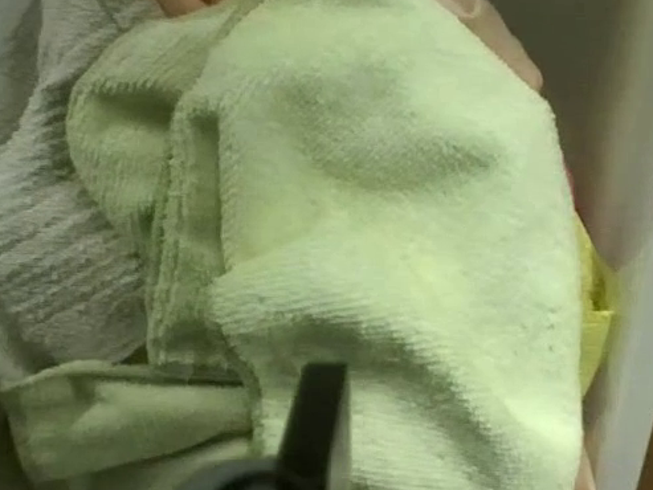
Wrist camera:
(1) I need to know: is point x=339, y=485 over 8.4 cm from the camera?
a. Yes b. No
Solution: a. Yes
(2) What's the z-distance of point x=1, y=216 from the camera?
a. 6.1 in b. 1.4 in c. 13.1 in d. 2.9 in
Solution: c. 13.1 in
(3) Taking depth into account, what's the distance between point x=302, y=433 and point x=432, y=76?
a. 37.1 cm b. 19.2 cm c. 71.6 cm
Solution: b. 19.2 cm
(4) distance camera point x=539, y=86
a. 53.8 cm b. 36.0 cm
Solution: b. 36.0 cm
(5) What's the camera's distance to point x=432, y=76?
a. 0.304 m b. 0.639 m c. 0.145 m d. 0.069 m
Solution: a. 0.304 m
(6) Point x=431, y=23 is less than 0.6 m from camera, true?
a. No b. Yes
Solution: b. Yes
